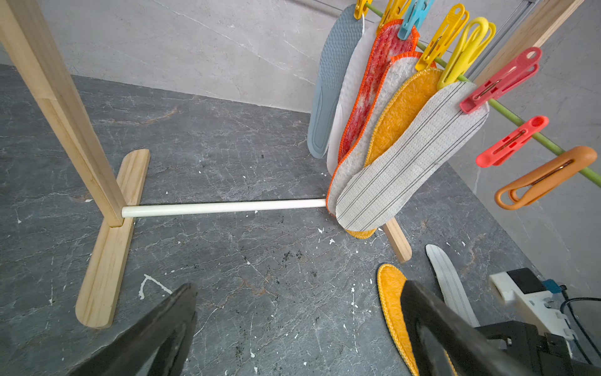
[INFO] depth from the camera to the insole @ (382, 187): 26.8cm
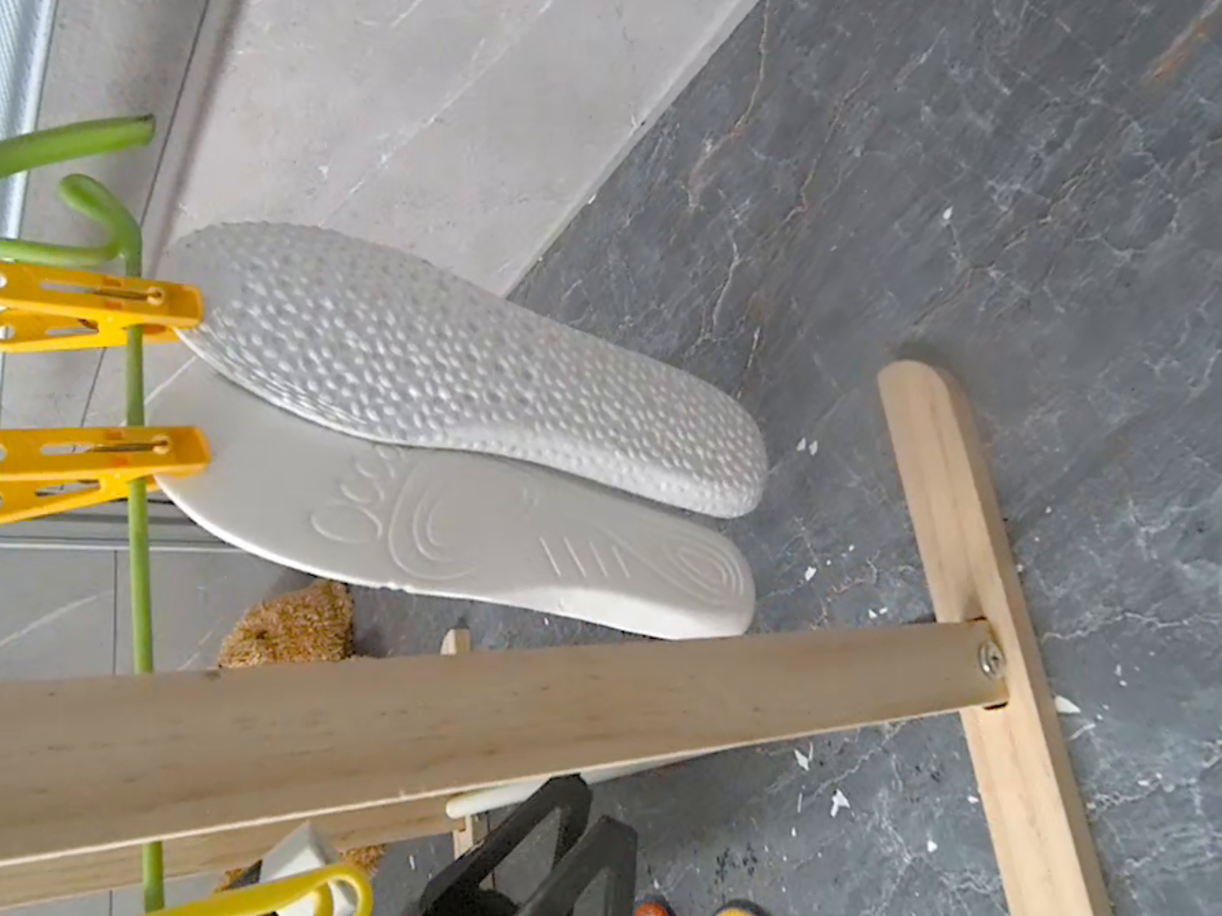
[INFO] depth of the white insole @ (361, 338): 31.0cm
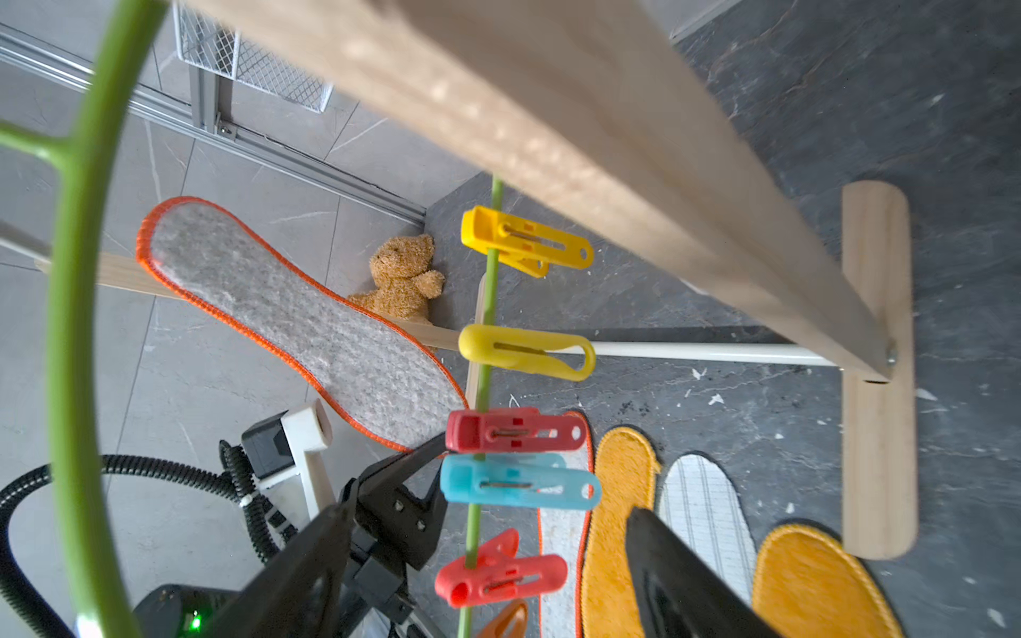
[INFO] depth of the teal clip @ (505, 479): 12.8cm
